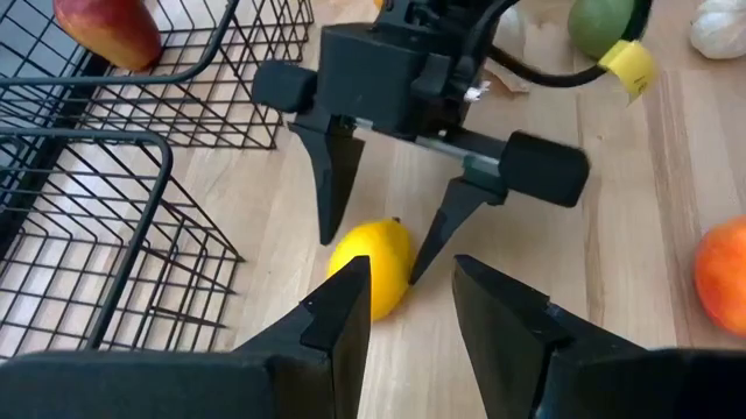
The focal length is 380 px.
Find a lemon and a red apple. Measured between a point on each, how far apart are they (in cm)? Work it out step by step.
Lemon: at (377, 240), depth ≈ 22.9 cm
Red apple: at (112, 27), depth ≈ 36.2 cm
Gap across the image ≈ 32.3 cm
Depth gap = 36.2 − 22.9 = 13.3 cm
Total distance = √(gap across the image² + depth gap²) = √(32.3² + 13.3²) = 34.9 cm
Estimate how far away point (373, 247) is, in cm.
22.7
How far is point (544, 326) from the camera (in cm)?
6.5
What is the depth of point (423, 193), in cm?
28.9
